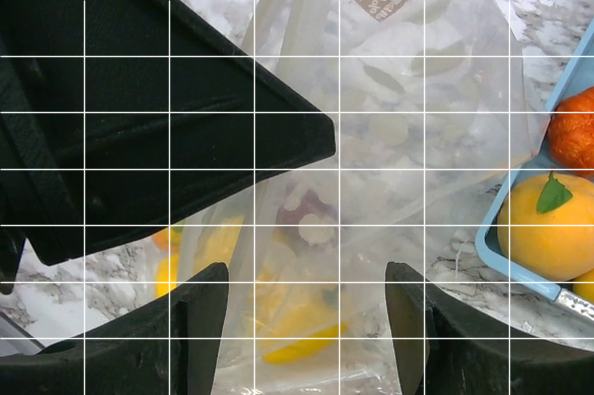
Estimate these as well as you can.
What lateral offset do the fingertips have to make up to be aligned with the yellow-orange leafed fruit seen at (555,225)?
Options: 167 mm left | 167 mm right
167 mm right
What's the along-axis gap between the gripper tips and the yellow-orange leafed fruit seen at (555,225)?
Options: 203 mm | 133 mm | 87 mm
87 mm
